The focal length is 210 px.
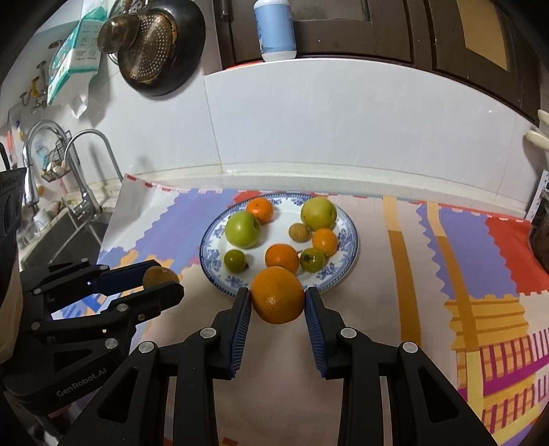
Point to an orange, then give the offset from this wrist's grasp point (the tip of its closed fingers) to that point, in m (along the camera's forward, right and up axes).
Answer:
(278, 294), offset (-0.023, -0.001, 0.006)

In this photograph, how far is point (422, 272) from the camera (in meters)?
0.22

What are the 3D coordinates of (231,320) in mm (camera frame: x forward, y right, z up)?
(83, -20, -36)

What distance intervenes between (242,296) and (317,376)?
0.12 meters

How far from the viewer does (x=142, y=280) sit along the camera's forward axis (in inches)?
5.33

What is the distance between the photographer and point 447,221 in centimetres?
27.7

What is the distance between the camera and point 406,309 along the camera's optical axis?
7.43 inches

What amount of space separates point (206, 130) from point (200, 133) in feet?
0.05

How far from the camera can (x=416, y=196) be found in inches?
12.07

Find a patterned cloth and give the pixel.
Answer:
(480, 247)

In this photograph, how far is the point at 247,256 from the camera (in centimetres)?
27.4

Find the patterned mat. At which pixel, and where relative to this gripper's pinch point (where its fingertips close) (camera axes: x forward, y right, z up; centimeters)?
(394, 308), offset (6.4, 12.5, -4.2)

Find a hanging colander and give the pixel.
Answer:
[150, 45]

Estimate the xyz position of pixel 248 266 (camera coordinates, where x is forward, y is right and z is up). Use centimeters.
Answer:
(25.9, -3.6, -3.8)

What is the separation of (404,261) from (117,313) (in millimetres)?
294

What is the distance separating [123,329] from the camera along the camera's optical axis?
7.7cm

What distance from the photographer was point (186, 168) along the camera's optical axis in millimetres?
419

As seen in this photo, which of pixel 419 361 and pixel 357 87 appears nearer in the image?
pixel 419 361

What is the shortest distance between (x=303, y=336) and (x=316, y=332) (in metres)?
0.12

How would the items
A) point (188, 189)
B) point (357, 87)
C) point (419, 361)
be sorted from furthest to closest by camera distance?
point (188, 189) > point (357, 87) > point (419, 361)

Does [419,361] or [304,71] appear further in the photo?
[304,71]
